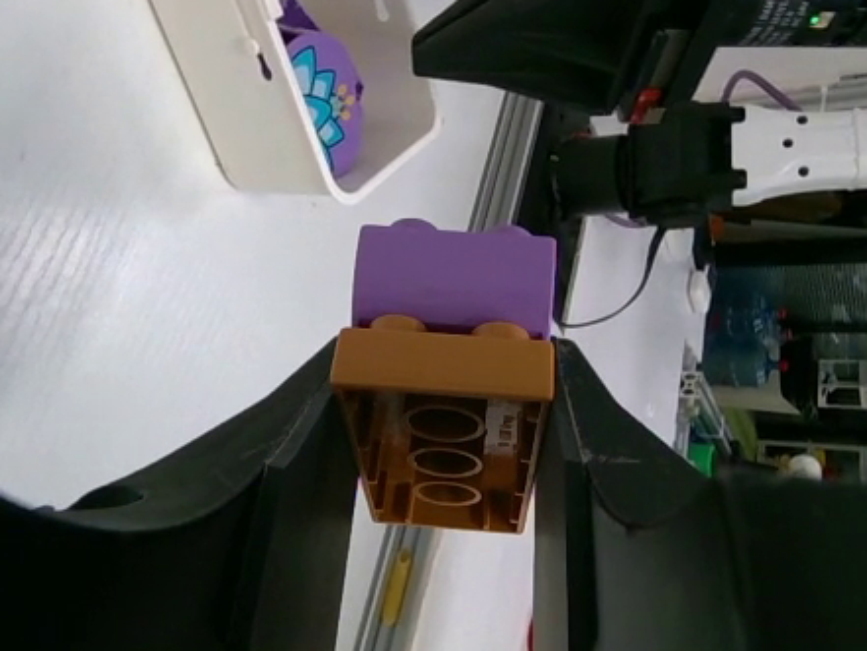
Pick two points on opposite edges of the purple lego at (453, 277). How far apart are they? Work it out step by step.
Physical size ≈ 3.1 cm
Endpoints: (356, 270), (552, 285)
Size in the image = √((552 − 356)² + (285 − 270)²) = 197 px
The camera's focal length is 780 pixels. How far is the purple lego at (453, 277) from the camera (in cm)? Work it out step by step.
Depth = focal length × physical size / size in the image = 780 × 3.1 / 197 = 12.3 cm
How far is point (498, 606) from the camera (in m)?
0.535
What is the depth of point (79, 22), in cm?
27.5
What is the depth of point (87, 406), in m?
0.273
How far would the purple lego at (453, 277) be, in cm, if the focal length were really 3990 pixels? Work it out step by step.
Depth = focal length × physical size / size in the image = 3990 × 3.1 / 197 = 62.8 cm
